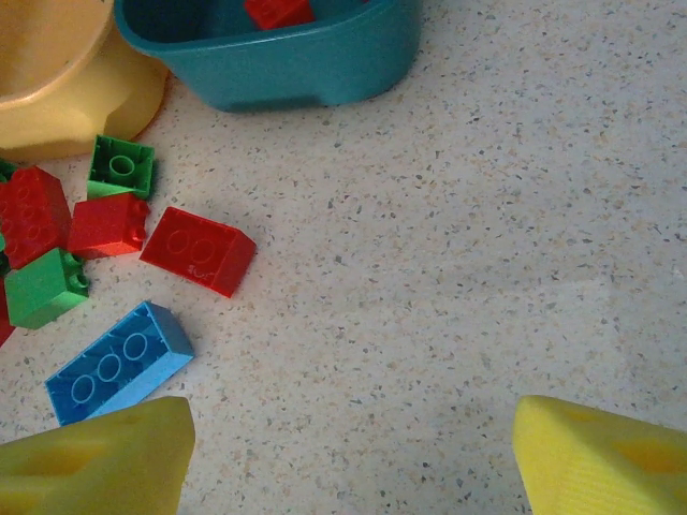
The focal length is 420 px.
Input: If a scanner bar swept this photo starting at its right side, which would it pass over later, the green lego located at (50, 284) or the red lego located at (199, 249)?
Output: The green lego
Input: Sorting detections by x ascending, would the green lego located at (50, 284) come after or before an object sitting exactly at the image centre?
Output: Before
